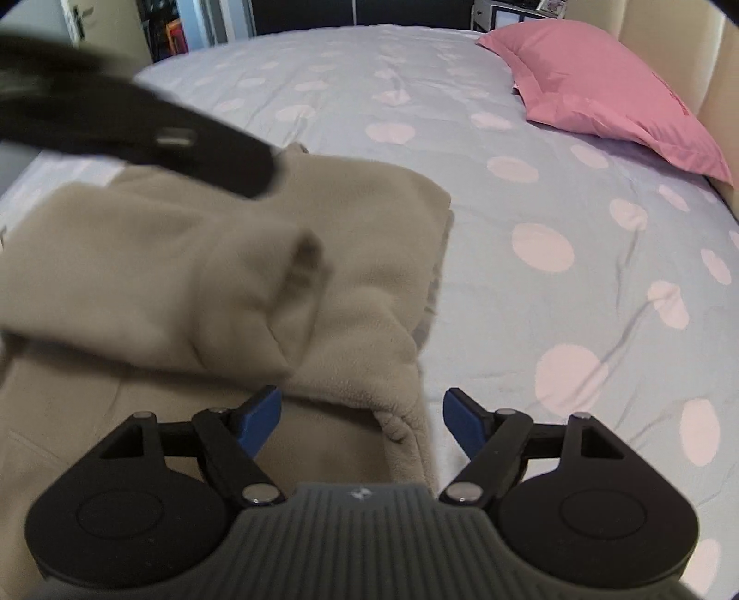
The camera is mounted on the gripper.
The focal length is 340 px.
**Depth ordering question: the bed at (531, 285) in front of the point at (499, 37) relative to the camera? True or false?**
True

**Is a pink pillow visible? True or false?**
True

